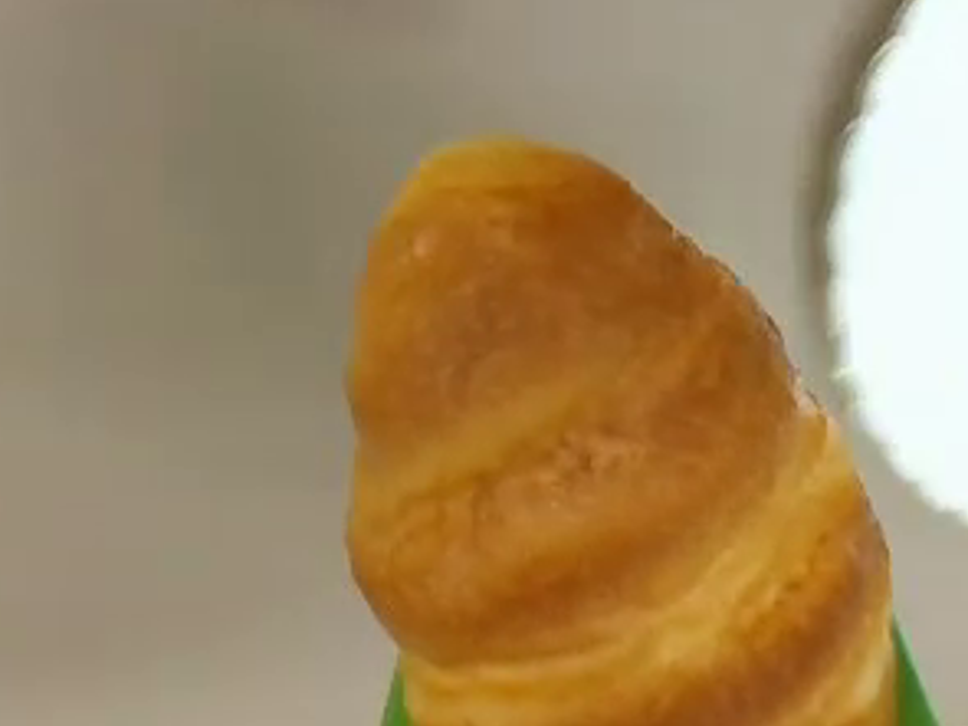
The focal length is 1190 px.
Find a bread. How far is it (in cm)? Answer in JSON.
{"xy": [625, 569], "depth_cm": 9.6}
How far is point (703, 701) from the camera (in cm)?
10.0
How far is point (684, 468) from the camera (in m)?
0.096
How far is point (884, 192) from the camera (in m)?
0.277
